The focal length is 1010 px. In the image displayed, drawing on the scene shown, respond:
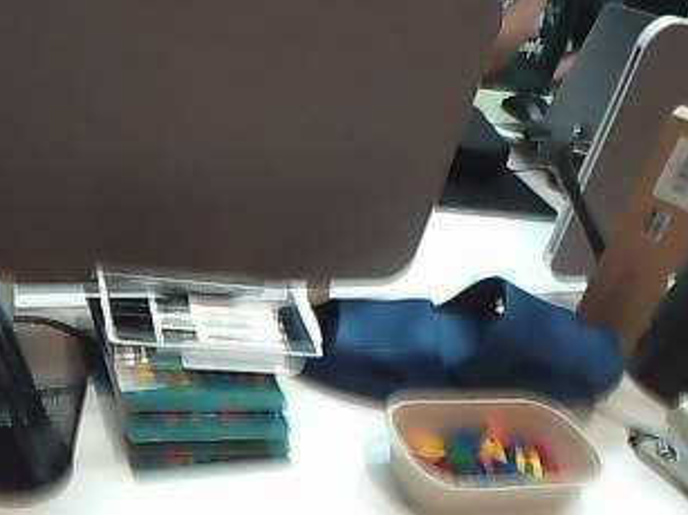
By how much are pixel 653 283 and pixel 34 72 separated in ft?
1.918

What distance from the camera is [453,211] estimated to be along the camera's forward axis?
53.75 inches

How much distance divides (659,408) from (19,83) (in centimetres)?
69.7

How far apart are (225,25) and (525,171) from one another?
2.873 ft

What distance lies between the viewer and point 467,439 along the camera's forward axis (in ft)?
2.791

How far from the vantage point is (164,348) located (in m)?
0.773

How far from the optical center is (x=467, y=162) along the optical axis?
1508 mm

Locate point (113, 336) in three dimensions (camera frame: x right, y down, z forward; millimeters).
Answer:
(-172, 59, 757)

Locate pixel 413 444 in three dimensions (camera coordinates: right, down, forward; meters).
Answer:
(0.058, 0.157, 0.847)

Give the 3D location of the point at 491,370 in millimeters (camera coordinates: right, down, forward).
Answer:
(131, 100, 895)

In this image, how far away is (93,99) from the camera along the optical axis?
2.618 ft

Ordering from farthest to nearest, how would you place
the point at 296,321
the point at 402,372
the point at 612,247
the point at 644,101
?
the point at 644,101
the point at 612,247
the point at 402,372
the point at 296,321

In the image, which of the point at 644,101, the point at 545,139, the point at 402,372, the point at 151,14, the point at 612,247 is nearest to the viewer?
the point at 151,14

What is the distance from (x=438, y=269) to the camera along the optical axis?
119.2cm

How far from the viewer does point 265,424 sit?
789mm

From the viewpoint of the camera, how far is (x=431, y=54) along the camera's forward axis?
0.934 m

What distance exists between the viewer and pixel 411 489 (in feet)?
2.570

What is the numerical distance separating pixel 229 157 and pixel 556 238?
19.76 inches

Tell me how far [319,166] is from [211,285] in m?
0.166

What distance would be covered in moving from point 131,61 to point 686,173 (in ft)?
1.636

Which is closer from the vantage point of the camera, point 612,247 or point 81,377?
point 81,377

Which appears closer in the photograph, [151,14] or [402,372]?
[151,14]

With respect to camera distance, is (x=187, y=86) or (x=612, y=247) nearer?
(x=187, y=86)
